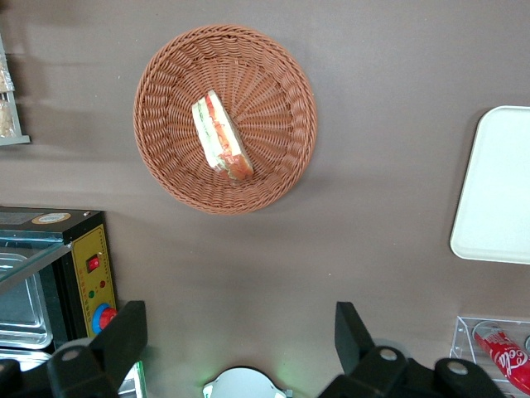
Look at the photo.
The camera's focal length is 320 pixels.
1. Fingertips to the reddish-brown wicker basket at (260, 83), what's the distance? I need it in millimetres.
441 mm
